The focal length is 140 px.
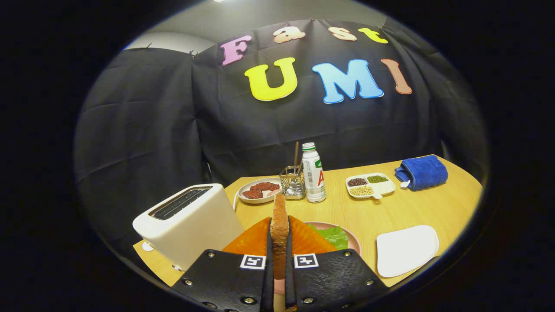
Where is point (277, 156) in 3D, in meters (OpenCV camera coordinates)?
(-0.026, -0.031, 0.770)

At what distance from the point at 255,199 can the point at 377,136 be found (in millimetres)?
676

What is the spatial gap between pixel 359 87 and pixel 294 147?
0.523 m

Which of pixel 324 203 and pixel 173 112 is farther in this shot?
pixel 173 112

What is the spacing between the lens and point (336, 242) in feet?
0.618

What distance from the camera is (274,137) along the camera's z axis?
29.42 inches

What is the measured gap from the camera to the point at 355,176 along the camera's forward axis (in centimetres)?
47.2

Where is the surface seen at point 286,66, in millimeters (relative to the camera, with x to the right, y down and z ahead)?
(27, -618, 630)

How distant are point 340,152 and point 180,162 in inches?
37.15

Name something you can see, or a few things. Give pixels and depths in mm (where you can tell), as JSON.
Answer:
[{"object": "leafy greens", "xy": [333, 236], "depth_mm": 202}, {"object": "pink plate", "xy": [353, 243], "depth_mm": 182}, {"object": "wooden table", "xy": [390, 216], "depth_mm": 234}, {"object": "upright bread slice", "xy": [280, 225]}]

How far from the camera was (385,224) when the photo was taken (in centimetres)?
21.7

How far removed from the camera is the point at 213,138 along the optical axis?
0.841m

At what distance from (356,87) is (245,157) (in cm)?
76.9

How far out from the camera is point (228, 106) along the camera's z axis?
76.1cm

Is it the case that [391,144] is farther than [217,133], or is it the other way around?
[217,133]

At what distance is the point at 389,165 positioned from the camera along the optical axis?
0.500m

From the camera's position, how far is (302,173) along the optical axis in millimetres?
496

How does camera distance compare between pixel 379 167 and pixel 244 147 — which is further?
pixel 244 147
